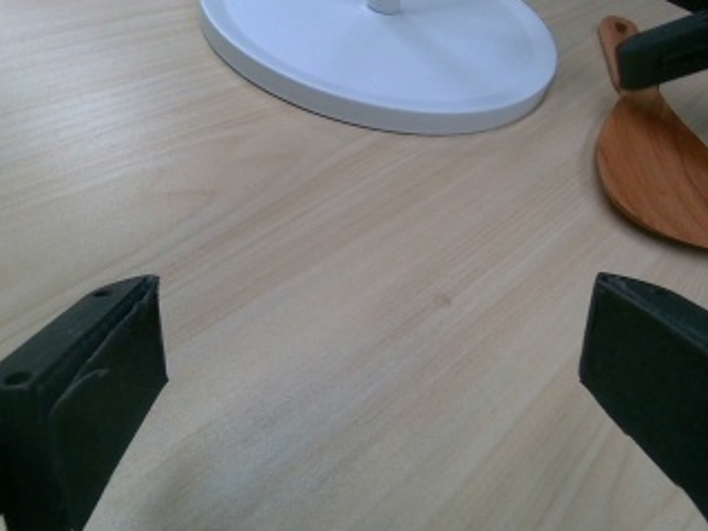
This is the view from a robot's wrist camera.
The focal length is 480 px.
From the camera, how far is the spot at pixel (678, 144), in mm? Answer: About 257 millimetres from the camera.
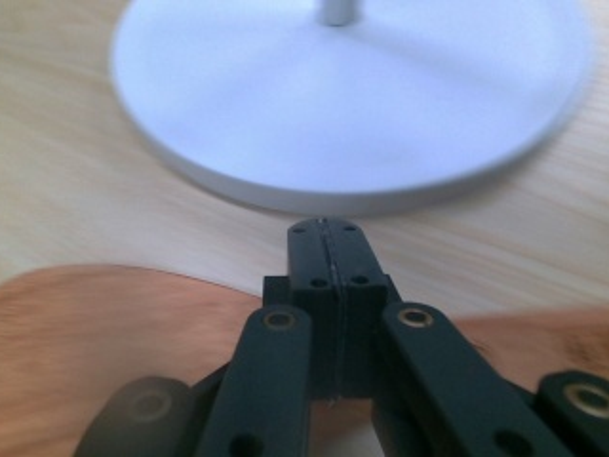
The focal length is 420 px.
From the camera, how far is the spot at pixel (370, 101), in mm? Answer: About 158 millimetres from the camera.
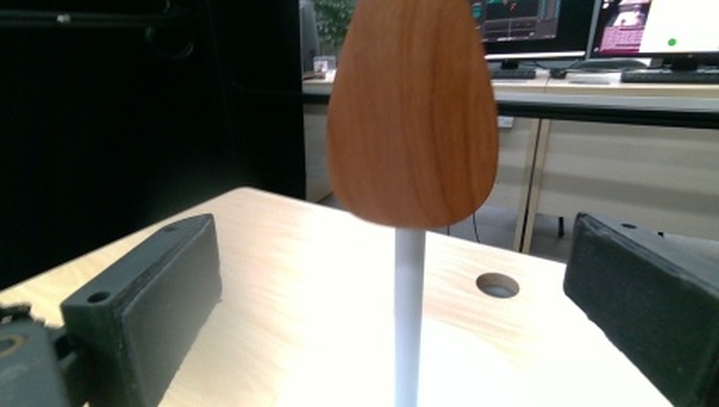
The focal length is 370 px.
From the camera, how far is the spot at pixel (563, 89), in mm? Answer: About 1310 millimetres from the camera.
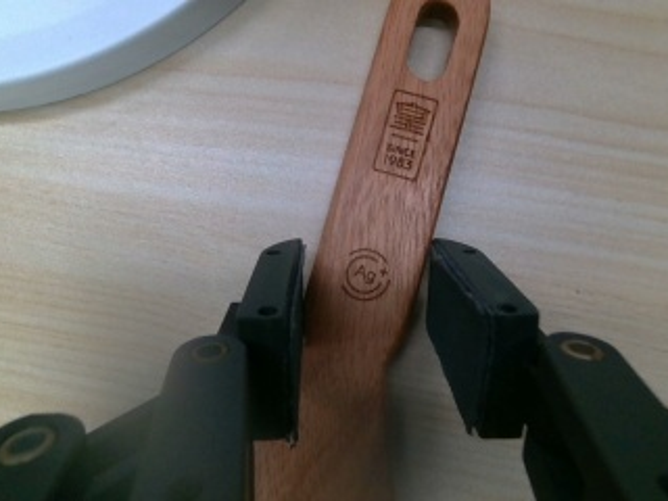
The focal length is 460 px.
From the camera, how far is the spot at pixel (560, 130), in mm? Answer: About 114 millimetres from the camera.
